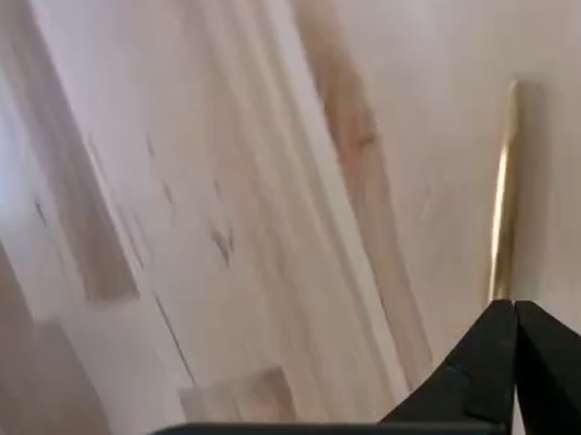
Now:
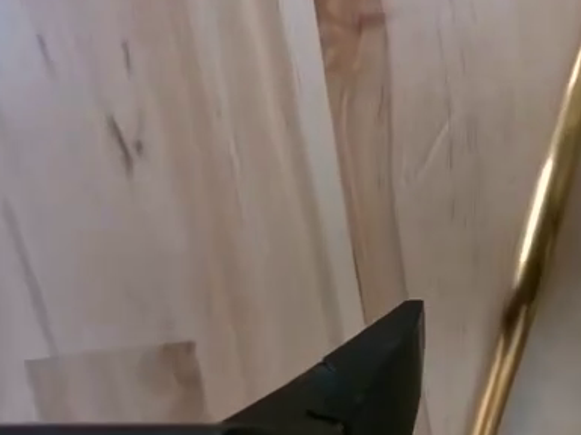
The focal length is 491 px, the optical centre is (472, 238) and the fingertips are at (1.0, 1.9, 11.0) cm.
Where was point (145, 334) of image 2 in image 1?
[249, 365]
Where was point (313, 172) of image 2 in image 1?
[344, 245]
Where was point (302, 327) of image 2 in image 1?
[352, 349]
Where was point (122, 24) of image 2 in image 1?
[213, 171]
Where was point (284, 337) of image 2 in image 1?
[342, 357]
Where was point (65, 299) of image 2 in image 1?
[197, 348]
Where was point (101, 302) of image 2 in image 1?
[220, 348]
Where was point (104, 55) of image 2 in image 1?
[204, 192]
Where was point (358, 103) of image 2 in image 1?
[367, 195]
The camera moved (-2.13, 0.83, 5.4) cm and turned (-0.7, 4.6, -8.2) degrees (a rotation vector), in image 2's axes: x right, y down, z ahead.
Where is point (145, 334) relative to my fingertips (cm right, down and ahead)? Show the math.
Same point in image 1: (249, 365)
Lens distortion: small
Without the rotation = (249, 365) rotated by (0.7, -4.6, 8.2) degrees = (184, 327)
Shift in x = 184 - 145 = 39 px
Pixels from centre = 184 - 472 = -288 px
Depth = (focal length * move right - pixels from centre * move ahead) / shift = (491 * (-2.13) - (-288) * 5.4) / 39 = (-1045.83 - (-1555.2)) / 39 = 509.37 / 39 = 13.1 cm
Right of the camera = (x - centre x) * depth / focal length = (145 - 472) * 13.1 / 491 = -8.7 cm
Down from the camera = (y - centre y) * depth / focal length = (334 - 238) * 13.1 / 491 = 2.6 cm
Offset = (right, down, depth) - fingertips = (-8.7, 2.6, 13.1) - (1.0, 1.9, 11.0) = (-9.7, 0.7, 2.1) cm
Would the fingertips close on that exact spot? no
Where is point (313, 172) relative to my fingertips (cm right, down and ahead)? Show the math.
Same point in image 1: (344, 245)
Lens distortion: small
Without the rotation = (344, 245) rotated by (0.7, -4.6, 8.2) degrees = (302, 217)
Shift in y = 217 - 172 = 45 px
Pixels from centre = 217 - 238 = -21 px
Depth = (focal length * move down - pixels from centre * move ahead) / shift = (491 * 0.83 - (-21) * 5.4) / 45 = (407.53 - (-113.4)) / 45 = 520.93 / 45 = 11.6 cm
Right of the camera = (x - centre x) * depth / focal length = (313 - 472) * 11.6 / 491 = -3.8 cm
Down from the camera = (y - centre y) * depth / focal length = (172 - 238) * 11.6 / 491 = -1.6 cm
Offset = (right, down, depth) - fingertips = (-3.8, -1.6, 11.6) - (1.0, 1.9, 11.0) = (-4.8, -3.5, 0.6) cm
Would the fingertips close on that exact spot? no
